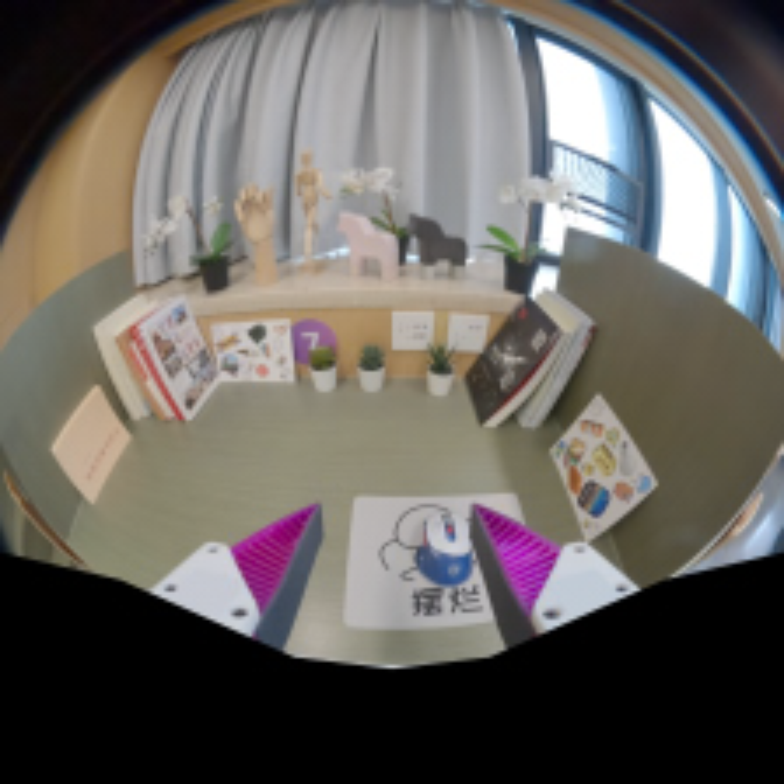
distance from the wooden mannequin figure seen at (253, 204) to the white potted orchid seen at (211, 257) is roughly 17.4cm
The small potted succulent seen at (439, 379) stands 10.1cm high.
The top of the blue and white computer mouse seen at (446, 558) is 4.5cm above the table.
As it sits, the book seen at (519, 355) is 20.3cm tall.
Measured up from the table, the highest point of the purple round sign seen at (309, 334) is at 13.3cm.
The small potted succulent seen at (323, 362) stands 9.2cm high.
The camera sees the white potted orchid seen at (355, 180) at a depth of 57.7cm.
